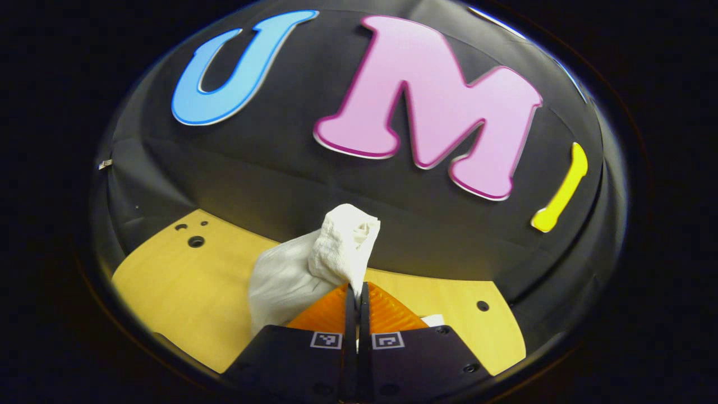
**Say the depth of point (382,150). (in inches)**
9.3 in

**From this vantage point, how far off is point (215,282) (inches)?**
10.4 in

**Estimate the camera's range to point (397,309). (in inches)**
3.6 in

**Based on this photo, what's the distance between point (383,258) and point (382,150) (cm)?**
27.8 cm

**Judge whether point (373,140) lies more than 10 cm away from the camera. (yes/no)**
yes

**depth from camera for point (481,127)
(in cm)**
19.4 cm

